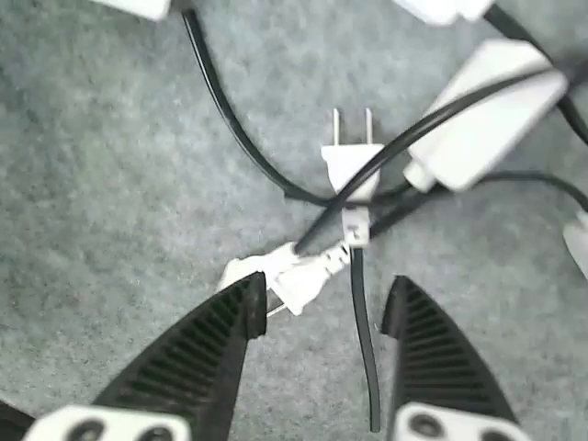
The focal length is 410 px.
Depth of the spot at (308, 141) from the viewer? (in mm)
166 millimeters
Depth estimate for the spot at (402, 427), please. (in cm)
7.2 centimeters
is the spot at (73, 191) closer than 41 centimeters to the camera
yes
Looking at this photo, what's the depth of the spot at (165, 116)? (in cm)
16.2 centimeters
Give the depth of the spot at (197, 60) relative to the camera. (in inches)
6.0 inches
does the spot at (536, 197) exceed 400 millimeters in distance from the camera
no
